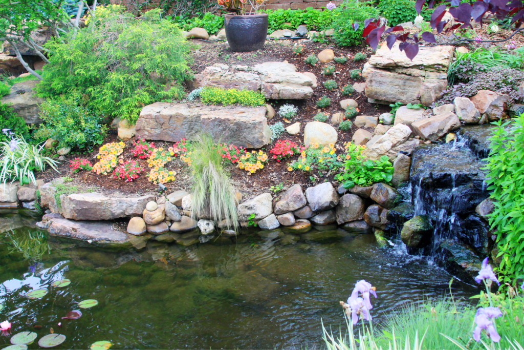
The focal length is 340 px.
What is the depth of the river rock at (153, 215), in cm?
467.6
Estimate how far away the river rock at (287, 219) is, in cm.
466.4
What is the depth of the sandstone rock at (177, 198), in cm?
476.6
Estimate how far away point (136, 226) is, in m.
4.652
